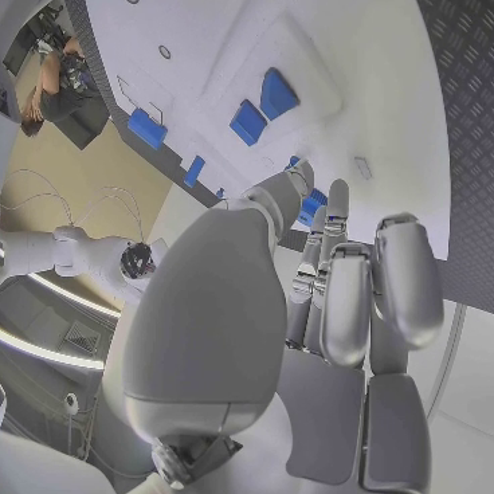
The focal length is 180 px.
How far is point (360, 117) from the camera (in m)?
0.092
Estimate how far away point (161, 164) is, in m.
0.507
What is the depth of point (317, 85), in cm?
8.3
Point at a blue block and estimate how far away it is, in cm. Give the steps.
Pixel: (278, 97)
Edge pixels: (263, 81), (285, 111)
Span in pixels = √((285 - 263)² + (111 - 81)²) = 37 px
Real span ≈ 1.9 cm
Depth = focal length × real span / span in pixels = 180 × 1.9 / 37 = 9.2 cm
